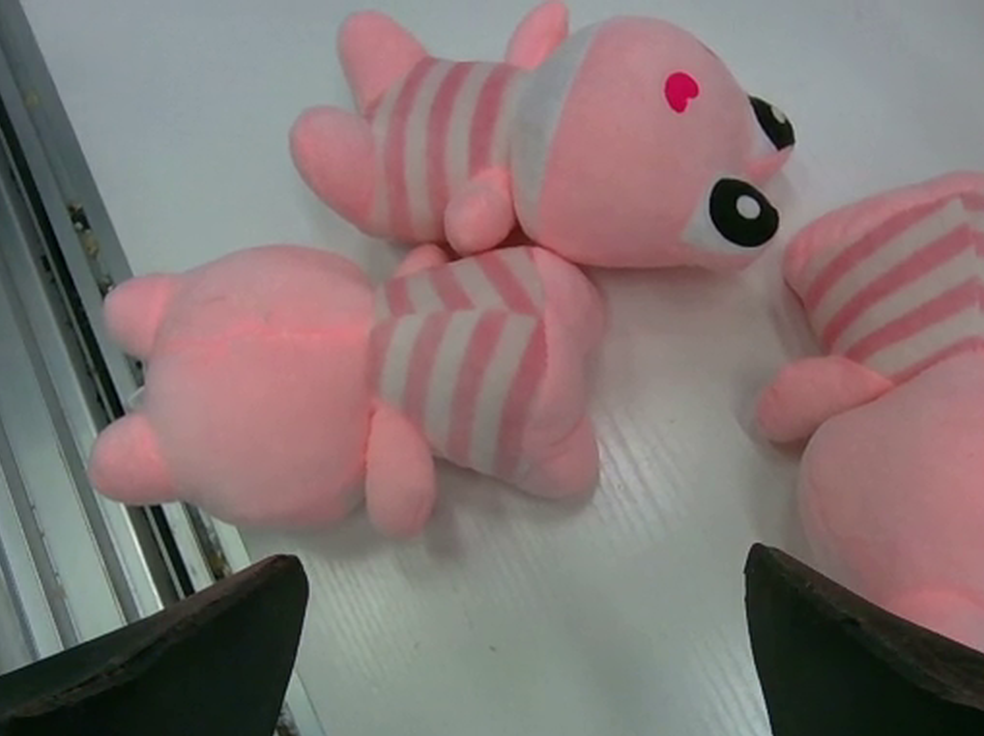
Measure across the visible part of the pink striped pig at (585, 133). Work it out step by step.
Physical size ≈ 19.7 cm
Endpoints: (310, 110), (789, 151)
Size in the image = sqrt((789 - 310)^2 + (151 - 110)^2) = 481 px
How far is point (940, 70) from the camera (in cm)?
35.7
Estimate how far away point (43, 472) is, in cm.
35.2
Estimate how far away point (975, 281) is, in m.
0.259
